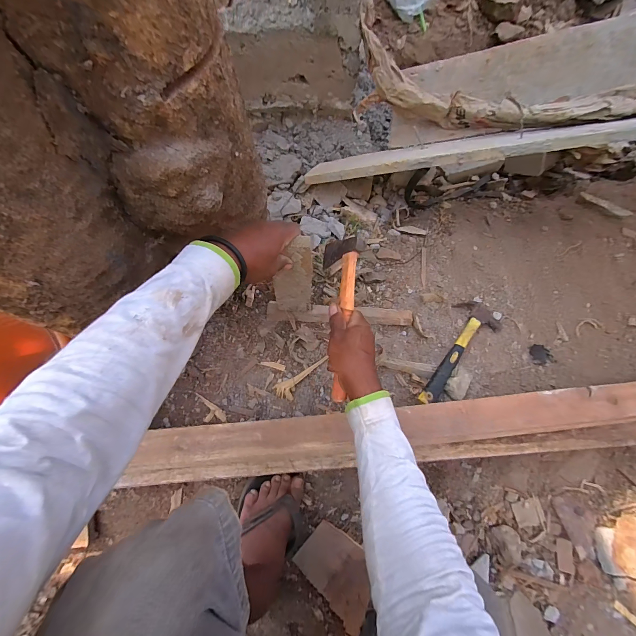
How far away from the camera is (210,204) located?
367 mm

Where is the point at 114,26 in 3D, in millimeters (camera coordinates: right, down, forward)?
(-152, -217, 230)

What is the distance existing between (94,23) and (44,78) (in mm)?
57

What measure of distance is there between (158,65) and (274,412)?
555 millimetres

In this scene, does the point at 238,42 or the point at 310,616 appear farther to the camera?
the point at 238,42

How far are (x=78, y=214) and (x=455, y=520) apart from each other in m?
0.793

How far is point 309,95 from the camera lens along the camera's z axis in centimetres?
73.2

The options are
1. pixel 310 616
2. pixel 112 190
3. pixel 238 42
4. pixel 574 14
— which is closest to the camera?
pixel 112 190

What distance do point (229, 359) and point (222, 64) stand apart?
1.626ft

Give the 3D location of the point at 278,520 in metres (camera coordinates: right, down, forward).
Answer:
(-0.074, 0.379, 0.577)

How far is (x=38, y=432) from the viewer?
0.677 ft

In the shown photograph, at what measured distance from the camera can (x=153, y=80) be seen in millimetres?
268

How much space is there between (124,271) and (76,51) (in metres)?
0.217

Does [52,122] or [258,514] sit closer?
[52,122]

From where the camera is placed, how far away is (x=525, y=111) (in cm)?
61.0

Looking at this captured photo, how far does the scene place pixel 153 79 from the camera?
267 mm

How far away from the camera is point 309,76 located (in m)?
0.694

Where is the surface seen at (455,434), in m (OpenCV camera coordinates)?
(0.235, 0.200, 0.528)

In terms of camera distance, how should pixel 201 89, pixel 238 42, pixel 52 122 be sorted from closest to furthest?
pixel 52 122 → pixel 201 89 → pixel 238 42

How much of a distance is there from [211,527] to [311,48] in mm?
833

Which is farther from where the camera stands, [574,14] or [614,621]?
[574,14]

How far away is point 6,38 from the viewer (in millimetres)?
213

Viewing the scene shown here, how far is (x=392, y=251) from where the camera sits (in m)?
0.736
